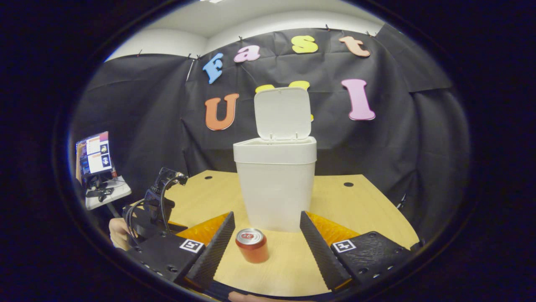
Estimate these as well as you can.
What's the white desktop garbage bin's width?
Answer: Around 18.0 centimeters.
Would you say the can or the white desktop garbage bin is farther from the camera?
Answer: The white desktop garbage bin.
